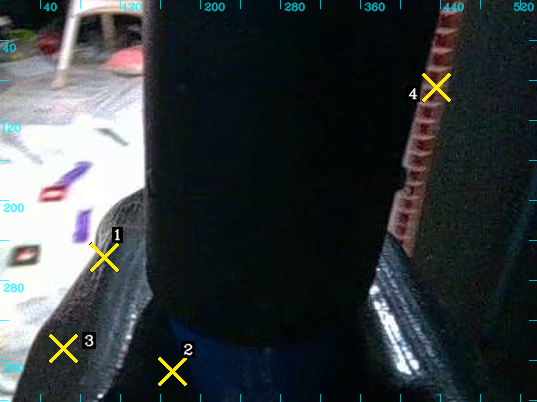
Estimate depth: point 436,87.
0.641m.

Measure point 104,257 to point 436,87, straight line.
0.623m.

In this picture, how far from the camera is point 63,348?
0.057m.

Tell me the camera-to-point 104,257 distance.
0.066m.

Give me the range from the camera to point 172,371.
0.062m.

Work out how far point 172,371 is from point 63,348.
0.012m.

